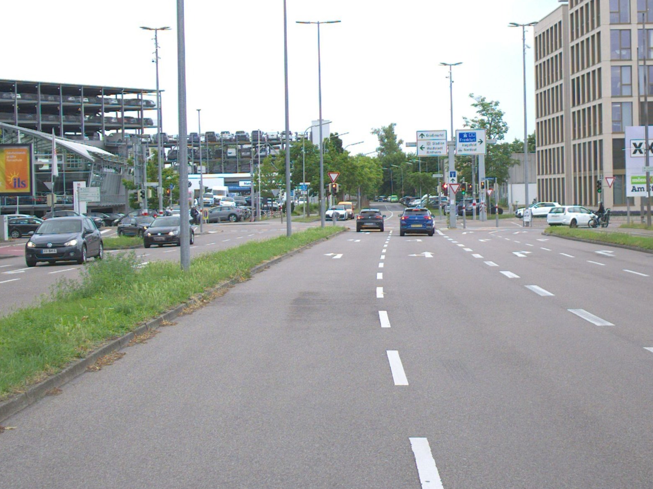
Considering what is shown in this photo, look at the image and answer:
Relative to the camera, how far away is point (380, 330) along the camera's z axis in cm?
1753

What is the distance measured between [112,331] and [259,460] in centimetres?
698

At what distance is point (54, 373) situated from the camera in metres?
11.7

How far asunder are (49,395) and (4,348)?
7.62ft

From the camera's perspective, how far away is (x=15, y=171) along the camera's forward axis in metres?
77.2

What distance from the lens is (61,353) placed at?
1261 centimetres

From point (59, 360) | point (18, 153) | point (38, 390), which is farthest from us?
point (18, 153)

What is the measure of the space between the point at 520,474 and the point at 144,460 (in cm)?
221

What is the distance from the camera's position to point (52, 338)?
12.8 m

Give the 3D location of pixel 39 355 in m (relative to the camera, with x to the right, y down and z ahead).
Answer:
(-2.46, 0.95, 12.24)

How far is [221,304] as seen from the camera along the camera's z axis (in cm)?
2185

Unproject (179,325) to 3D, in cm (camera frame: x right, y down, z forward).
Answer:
(-185, 101, 1796)

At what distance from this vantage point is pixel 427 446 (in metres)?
9.07

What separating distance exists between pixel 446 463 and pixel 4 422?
3203 millimetres

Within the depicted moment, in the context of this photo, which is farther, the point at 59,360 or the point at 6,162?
the point at 6,162

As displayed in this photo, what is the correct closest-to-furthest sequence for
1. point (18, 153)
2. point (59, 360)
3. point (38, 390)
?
1. point (38, 390)
2. point (59, 360)
3. point (18, 153)

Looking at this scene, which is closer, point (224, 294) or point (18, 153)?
point (224, 294)

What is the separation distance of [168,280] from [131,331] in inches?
300

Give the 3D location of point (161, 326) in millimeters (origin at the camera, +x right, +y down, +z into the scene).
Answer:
(-2028, 1000, 17590)

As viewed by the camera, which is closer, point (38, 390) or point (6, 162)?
point (38, 390)

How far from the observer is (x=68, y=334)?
1385 cm

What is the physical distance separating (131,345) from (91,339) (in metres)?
1.15

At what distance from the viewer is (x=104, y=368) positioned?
13.4 meters
